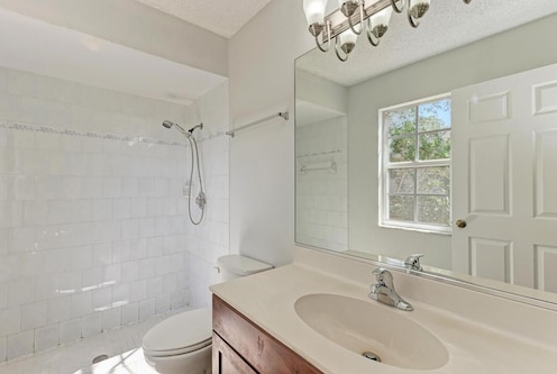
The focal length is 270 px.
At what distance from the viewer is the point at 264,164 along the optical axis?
5.61 feet

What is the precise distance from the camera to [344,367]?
62cm

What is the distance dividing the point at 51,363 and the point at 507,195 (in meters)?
2.63

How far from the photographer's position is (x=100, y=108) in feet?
6.75

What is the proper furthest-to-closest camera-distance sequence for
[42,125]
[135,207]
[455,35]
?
[135,207], [42,125], [455,35]

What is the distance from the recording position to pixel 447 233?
98 cm

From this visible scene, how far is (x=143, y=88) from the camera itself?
6.98ft

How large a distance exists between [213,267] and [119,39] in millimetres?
1778

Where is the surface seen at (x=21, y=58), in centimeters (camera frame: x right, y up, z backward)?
(-170, 85, -155)

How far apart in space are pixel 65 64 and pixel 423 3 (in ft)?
6.90

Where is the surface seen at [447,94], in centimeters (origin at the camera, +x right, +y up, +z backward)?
(57, 32, -98)

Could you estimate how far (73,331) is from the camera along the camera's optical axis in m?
1.89

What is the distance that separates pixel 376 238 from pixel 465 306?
13.7 inches

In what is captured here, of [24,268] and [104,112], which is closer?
[24,268]

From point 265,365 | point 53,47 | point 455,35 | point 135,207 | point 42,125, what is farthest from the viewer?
point 135,207

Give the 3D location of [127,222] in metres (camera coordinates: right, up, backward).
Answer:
(-1.35, -0.32, -2.19)

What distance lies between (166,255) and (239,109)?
154 cm

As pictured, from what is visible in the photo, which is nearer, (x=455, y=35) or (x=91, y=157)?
(x=455, y=35)

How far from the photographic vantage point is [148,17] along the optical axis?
5.33 feet

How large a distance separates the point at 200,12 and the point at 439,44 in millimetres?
1476

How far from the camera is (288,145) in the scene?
5.08 feet

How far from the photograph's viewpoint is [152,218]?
7.67 feet
